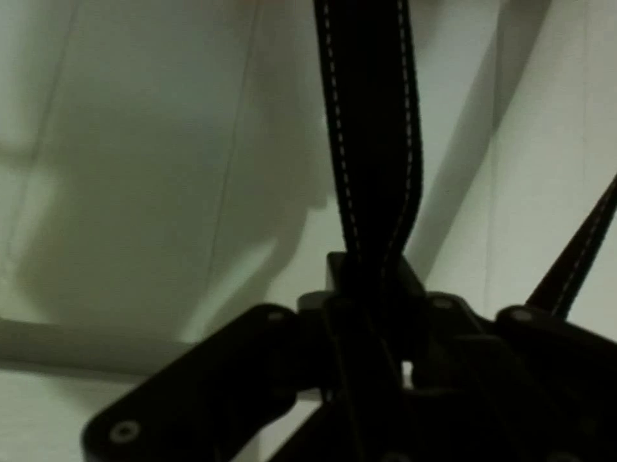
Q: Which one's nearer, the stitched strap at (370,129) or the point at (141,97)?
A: stitched strap at (370,129)
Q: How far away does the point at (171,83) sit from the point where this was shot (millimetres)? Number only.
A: 222
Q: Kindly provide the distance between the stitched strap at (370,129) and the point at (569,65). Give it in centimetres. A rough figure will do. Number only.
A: 30
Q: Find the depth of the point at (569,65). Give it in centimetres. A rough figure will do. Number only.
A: 36
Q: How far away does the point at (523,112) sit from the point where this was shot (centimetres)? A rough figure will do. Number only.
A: 33
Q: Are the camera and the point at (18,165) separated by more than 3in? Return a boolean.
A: True
